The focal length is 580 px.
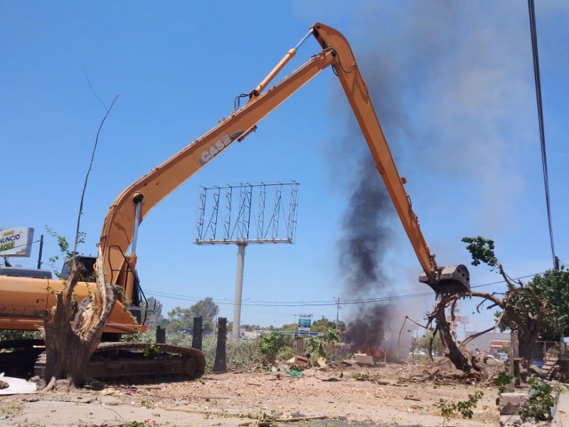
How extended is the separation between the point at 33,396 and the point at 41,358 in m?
2.04

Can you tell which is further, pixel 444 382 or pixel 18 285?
pixel 444 382

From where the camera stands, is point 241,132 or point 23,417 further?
point 241,132

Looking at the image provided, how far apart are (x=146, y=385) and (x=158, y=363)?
1.09 m

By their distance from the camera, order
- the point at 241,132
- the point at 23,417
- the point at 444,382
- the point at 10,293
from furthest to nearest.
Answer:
the point at 444,382 > the point at 241,132 > the point at 10,293 > the point at 23,417

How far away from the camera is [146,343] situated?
480 inches

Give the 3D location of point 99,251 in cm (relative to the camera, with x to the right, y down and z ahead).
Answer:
(-368, 76, 1166)

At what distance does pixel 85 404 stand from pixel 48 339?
7.00 feet

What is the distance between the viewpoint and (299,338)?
22.8 metres

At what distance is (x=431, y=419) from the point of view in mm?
9484

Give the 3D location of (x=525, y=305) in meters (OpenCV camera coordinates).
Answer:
(8.31, 3.17, 20.09)

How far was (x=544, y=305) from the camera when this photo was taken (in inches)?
715

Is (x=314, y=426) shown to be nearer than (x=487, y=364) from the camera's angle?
Yes

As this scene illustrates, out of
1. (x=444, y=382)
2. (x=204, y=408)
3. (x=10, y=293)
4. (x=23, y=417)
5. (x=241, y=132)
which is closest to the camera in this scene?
(x=23, y=417)

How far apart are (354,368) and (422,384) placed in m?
5.97

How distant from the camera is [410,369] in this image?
1866 centimetres

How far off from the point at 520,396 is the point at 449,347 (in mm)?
9560

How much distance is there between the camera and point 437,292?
17.5 meters

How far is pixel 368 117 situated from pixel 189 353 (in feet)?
27.1

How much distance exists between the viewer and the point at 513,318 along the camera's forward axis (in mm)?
18484

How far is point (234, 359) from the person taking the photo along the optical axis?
22.4 metres

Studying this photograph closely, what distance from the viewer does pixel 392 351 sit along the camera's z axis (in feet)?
120

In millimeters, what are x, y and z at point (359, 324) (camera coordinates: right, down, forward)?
(4857, 7159, 37812)
